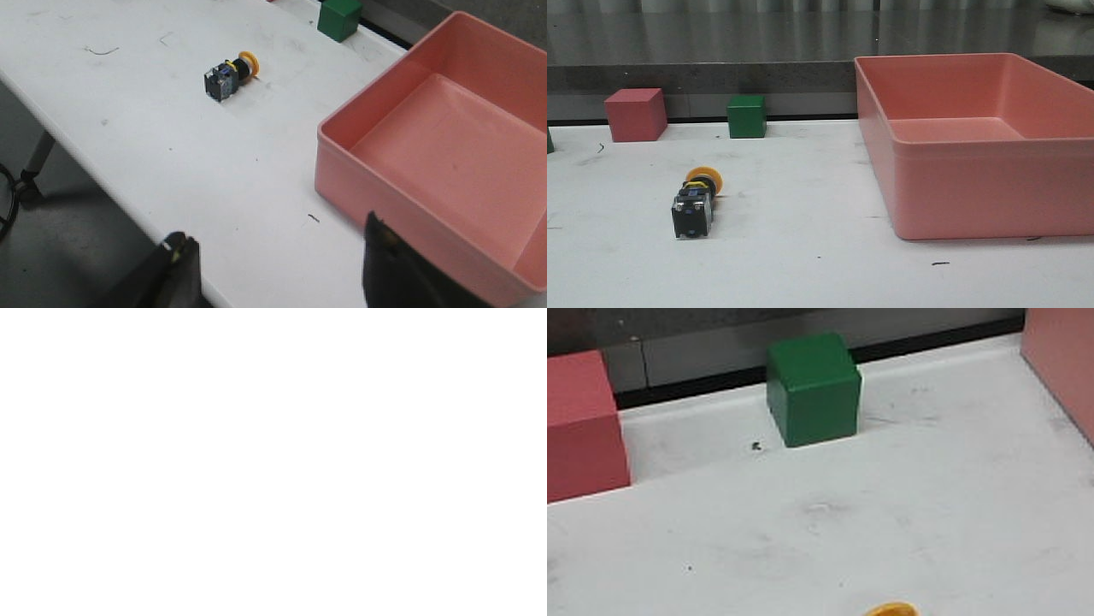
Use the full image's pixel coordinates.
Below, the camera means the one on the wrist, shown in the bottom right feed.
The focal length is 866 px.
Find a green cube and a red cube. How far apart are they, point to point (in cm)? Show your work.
Green cube: pixel (811, 390), depth ≈ 52.4 cm
Red cube: pixel (565, 424), depth ≈ 48.0 cm
Difference across the image ≈ 13.9 cm
Depth difference = 52.4 - 48.0 = 4.4 cm
Distance = √(difference across the image² + depth difference²) = √(13.9² + 4.4²) = 14.6 cm
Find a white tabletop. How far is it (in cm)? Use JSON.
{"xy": [726, 591], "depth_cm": 48.1}
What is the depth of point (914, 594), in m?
0.485
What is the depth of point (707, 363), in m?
0.576
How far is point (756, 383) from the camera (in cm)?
59.9
